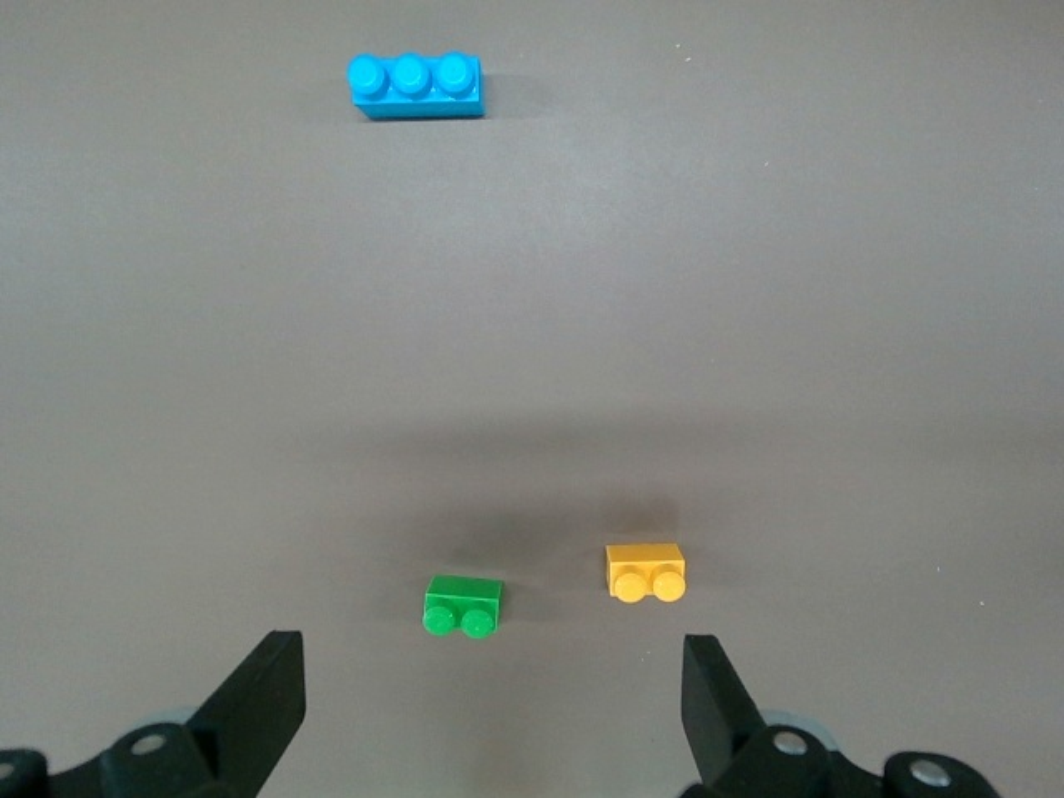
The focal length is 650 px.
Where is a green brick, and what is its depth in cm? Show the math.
Location: (463, 602)
Edge pixels: (424, 602), (498, 610)
Apparent span = sqrt((498 - 424)**2 + (610 - 602)**2) = 74 px
True span ~ 6.2 cm
Distance = focal length * true span / apparent span = 650 * 6.2 / 74 = 54.5 cm
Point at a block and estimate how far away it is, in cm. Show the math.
Location: (408, 87)
Edge pixels: (350, 87), (481, 84)
Apparent span = sqrt((481 - 350)**2 + (87 - 84)**2) = 131 px
True span ~ 9.3 cm
Distance = focal length * true span / apparent span = 650 * 9.3 / 131 = 46.1 cm
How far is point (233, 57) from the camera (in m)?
0.499
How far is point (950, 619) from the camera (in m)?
0.576
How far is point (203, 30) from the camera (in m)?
0.496
